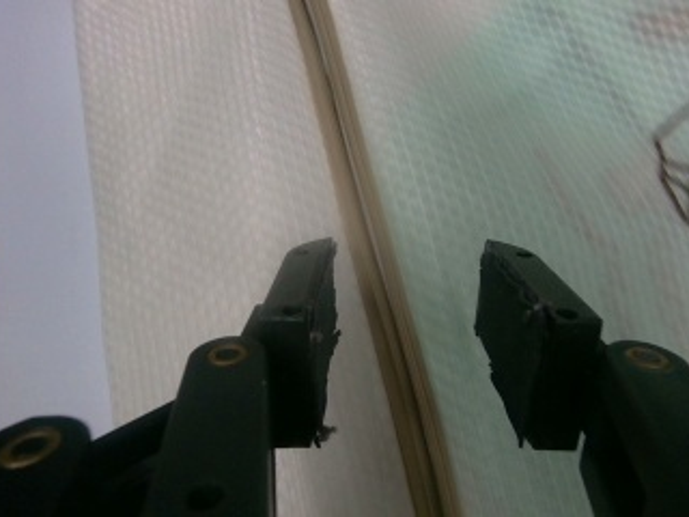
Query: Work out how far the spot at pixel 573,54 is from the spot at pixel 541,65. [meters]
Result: 0.012 m
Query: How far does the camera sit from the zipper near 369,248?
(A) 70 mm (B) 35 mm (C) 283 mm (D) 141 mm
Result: D
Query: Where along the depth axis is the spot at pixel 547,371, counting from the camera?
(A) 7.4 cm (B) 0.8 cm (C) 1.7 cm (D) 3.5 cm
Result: A
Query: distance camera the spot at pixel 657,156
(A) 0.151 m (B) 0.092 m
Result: A
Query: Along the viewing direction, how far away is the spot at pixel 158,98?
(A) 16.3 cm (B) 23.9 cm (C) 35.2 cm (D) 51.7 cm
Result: A
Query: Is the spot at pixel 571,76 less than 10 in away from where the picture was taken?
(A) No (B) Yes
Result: B
